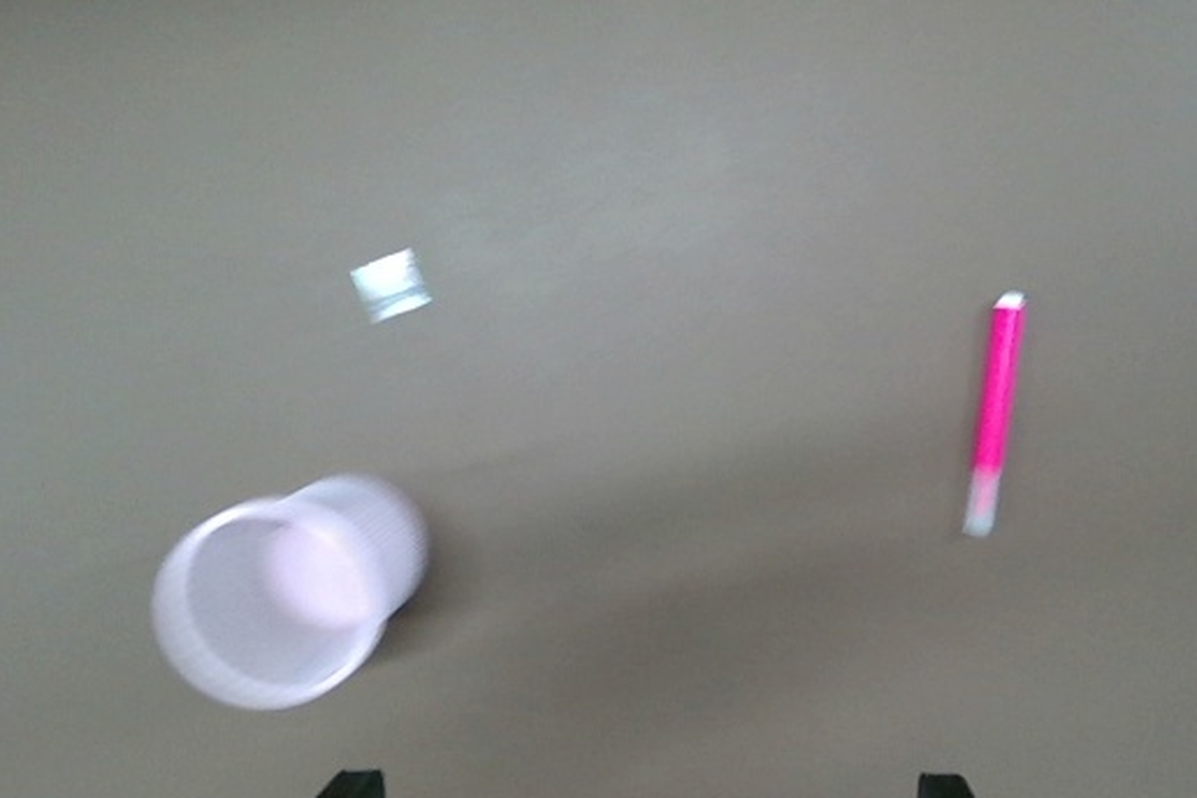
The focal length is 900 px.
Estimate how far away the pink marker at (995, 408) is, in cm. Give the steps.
True size ≈ 13.7 cm
Opposite edges: (978, 537), (1011, 293)
Apparent size = sqrt((1011 - 978)^2 + (537 - 293)^2) = 246 px
Distance = focal length * true size / apparent size = 900 * 13.7 / 246 = 50.1 cm
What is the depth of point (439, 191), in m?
0.46
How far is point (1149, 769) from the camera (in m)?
0.54
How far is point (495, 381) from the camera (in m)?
0.47
